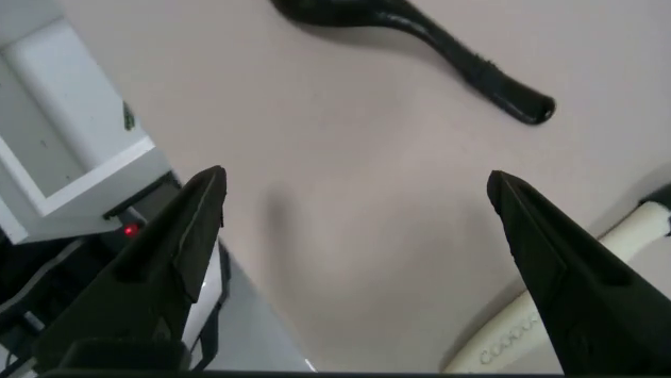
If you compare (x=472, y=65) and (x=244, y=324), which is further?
(x=244, y=324)

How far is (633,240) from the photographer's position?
20.2cm

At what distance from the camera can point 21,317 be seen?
0.655 metres

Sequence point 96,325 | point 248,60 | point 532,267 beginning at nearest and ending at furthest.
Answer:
1. point 96,325
2. point 532,267
3. point 248,60

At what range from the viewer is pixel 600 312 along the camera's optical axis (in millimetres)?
74

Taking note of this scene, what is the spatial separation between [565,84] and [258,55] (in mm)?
174

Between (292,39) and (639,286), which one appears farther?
(292,39)

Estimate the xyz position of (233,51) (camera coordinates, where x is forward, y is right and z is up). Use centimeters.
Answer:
(16.1, -4.7, 6.4)

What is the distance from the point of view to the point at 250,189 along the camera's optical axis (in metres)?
0.157

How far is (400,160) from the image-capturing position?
175 millimetres

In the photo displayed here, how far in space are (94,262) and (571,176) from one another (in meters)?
0.861

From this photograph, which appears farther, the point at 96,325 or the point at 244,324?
the point at 244,324

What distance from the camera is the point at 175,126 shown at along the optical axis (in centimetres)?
15.9

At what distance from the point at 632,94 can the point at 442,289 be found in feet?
0.567

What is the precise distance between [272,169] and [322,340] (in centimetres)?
8.1

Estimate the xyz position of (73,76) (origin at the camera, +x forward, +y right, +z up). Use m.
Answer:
(0.555, -0.423, 0.182)

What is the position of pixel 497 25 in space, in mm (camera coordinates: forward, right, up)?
(195, 91, 92)

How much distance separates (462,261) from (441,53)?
108mm

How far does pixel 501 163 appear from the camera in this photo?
7.39 inches

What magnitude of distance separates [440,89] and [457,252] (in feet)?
0.279

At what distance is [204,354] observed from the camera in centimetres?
74.9

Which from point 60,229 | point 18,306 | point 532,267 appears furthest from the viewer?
point 18,306

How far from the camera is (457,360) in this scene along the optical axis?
17.1 centimetres
